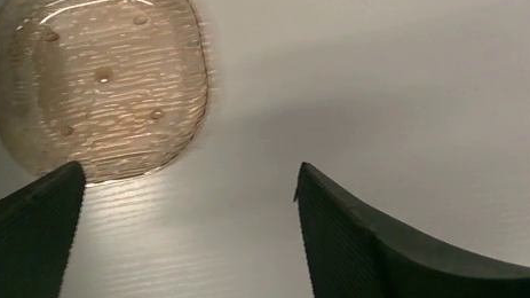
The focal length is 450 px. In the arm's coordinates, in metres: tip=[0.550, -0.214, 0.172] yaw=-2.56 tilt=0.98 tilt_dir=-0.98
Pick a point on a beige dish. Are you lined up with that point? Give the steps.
Beige dish: pixel (97, 72)
Where the gripper would land if lowered straight down: (200, 167)
Offset right in the image ≈ -0.070 m
Offset up in the image ≈ 0.063 m
Image right, in the arm's axes = (cos(yaw), sin(yaw)) = (cos(-2.56), sin(-2.56)) = (-0.836, -0.549)
Image up, in the arm's axes = (-sin(yaw), cos(yaw)) = (0.549, -0.836)
Move = offset right × image right + offset up × image up = -0.070 × (-0.836, -0.549) + 0.063 × (0.549, -0.836) = (0.093, -0.014) m
New position = tip + move = (0.550, -0.214) + (0.093, -0.014) = (0.643, -0.228) m
Length of the move = √(0.093² + (-0.014)²) = 0.094 m
Lined up (within 0.02 m)? 0.094 ≥ 0.02, so no
